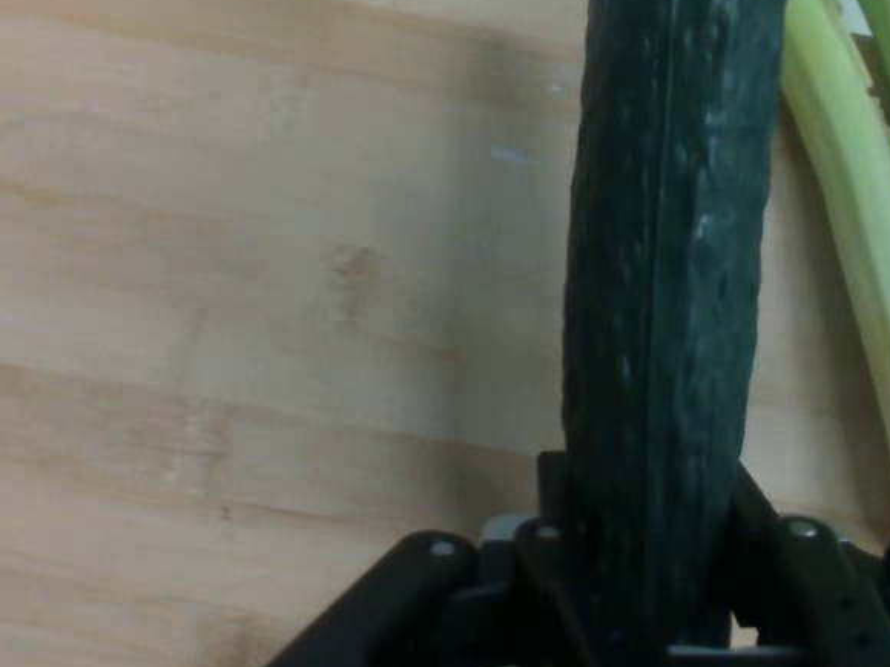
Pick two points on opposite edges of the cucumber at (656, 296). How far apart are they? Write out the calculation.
Physical span ≈ 2.9 cm
Edges: (567, 288), (755, 306)
Span in the image = √((755 - 567)² + (306 - 288)²) = 189 px
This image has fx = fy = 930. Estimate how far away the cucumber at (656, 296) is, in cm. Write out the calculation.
Depth = focal length × physical span / span in the image = 930 × 2.9 / 189 = 14.3 cm
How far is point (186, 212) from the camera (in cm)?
22.9
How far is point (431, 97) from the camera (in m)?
0.246
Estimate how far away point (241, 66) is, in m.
0.244
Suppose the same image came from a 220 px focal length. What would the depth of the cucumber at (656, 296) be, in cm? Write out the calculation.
Depth = focal length × physical span / span in the image = 220 × 2.9 / 189 = 3.4 cm
